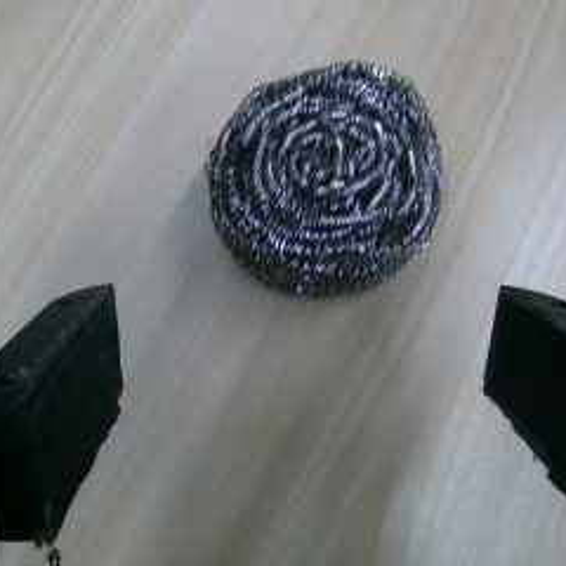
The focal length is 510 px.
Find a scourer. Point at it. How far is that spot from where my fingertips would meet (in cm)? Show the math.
Where the fingertips would meet: at (303, 317), depth: about 11.4 cm
Scourer: at (326, 178), depth: about 11.6 cm
Ahead = object depth - fingertip depth = 11.6 - 11.4 = 0.2 cm
Right of the fingertips: about 0.6 cm
Down from the fingertips: about -3.1 cm
Distance = sqrt(ahead^2 + right^2 + down^2) = sqrt(0.2^2 + 0.6^2 + (-3.1)^2) = 3.2 cm
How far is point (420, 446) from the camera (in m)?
0.141
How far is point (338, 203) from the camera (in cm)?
11.5
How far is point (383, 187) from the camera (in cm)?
11.6
